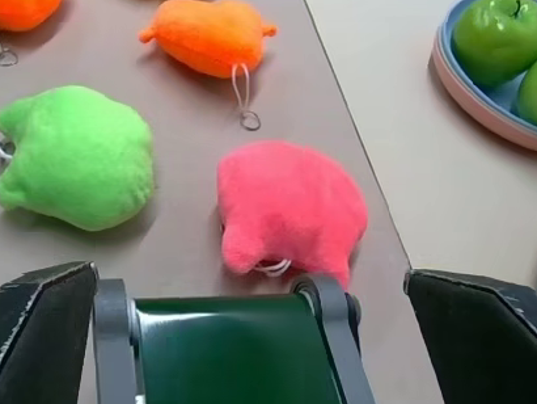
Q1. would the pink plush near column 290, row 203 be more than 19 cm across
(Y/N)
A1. N

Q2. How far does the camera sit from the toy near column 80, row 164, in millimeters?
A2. 270 mm

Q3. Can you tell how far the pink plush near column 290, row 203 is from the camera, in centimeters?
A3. 28.2 cm

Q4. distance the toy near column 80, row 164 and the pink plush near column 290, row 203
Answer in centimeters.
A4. 11.4 cm

